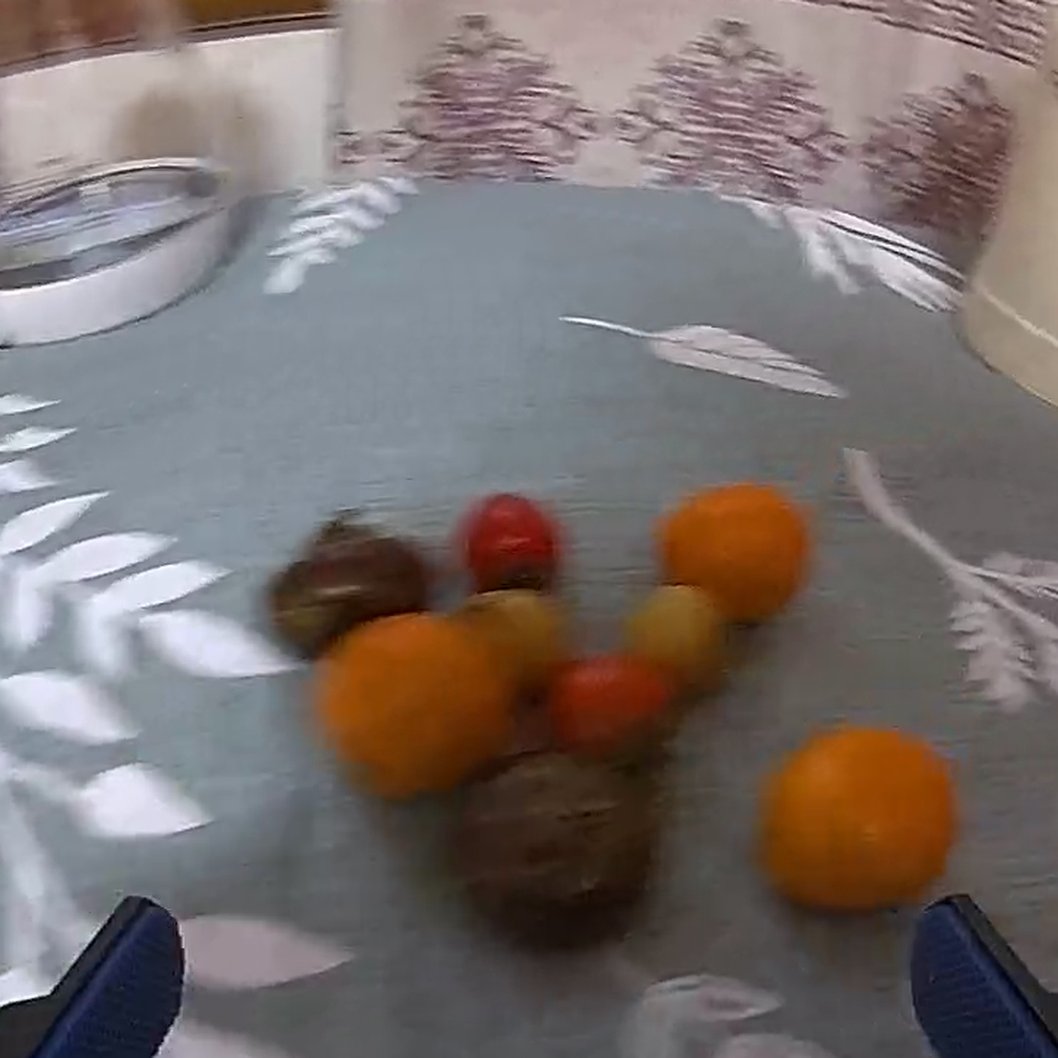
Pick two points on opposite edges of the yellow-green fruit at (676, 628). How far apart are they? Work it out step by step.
Real size ≈ 2.4 cm
Edges: (639, 603), (725, 662)
Size in pixels = √((725 − 639)² + (662 − 603)²) = 104 px
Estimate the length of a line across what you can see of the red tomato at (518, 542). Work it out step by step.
Real size ≈ 2.5 cm
Edges: (460, 542), (559, 542)
Size in pixels = 559 − 460 = 99 px
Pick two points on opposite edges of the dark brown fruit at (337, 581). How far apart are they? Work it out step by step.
Real size ≈ 3.5 cm
Edges: (271, 612), (413, 547)
Size in pixels = √((413 − 271)² + (612 − 547)²) = 156 px
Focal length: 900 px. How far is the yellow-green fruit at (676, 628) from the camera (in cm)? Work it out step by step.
Depth = focal length × real size / size in pixels = 900 × 2.4 / 104 = 20.8 cm
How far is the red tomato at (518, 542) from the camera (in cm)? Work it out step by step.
Depth = focal length × real size / size in pixels = 900 × 2.5 / 99 = 22.7 cm
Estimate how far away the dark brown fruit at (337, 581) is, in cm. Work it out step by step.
Depth = focal length × real size / size in pixels = 900 × 3.5 / 156 = 20.2 cm
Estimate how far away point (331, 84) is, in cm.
44.8
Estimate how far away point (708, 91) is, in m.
0.474
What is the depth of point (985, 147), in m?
0.494
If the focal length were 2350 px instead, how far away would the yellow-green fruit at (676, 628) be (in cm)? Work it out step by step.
Depth = focal length × real size / size in pixels = 2350 × 2.4 / 104 = 54.2 cm
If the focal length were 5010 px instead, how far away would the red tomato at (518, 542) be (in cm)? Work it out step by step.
Depth = focal length × real size / size in pixels = 5010 × 2.5 / 99 = 126.5 cm
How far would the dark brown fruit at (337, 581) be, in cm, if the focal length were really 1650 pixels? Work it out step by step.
Depth = focal length × real size / size in pixels = 1650 × 3.5 / 156 = 37.0 cm
